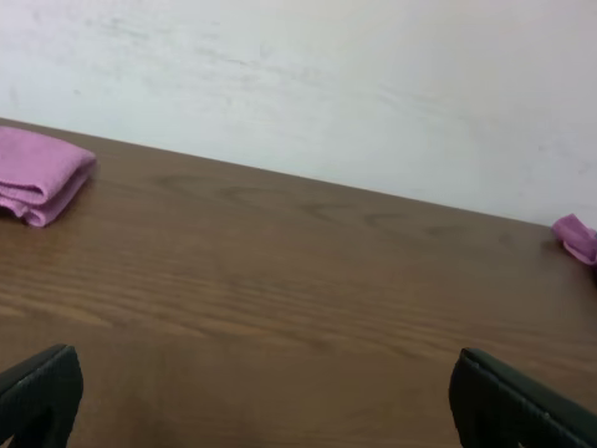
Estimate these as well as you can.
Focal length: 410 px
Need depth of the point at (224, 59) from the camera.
~541 mm
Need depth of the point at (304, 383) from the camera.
~308 mm
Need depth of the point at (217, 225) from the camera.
~455 mm
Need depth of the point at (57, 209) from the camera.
~375 mm
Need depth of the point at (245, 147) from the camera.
~610 mm
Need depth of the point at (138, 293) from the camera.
~331 mm
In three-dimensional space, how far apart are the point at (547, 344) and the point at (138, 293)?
~429 mm
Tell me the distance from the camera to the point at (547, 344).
~457 mm
